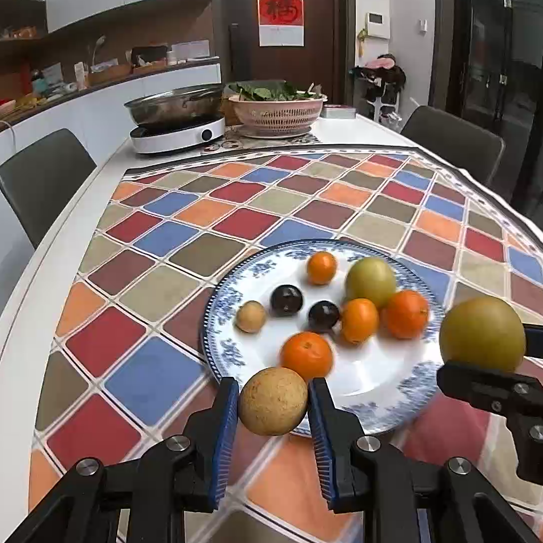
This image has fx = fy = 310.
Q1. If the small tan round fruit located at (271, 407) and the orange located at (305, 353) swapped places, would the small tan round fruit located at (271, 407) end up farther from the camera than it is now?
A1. Yes

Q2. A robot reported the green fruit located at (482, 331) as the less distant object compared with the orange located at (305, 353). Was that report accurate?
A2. Yes

